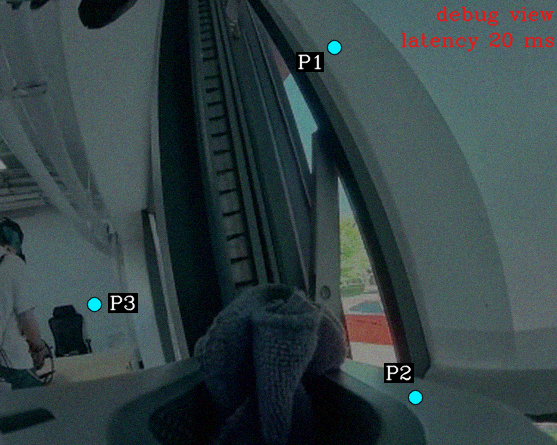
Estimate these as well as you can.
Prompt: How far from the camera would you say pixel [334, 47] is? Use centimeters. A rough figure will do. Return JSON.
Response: {"value_cm": 23}

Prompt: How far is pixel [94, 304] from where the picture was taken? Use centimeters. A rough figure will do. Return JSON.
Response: {"value_cm": 227}

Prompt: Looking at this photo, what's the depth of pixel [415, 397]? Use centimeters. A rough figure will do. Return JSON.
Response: {"value_cm": 5}

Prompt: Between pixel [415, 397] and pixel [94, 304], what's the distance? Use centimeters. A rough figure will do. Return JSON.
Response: {"value_cm": 344}

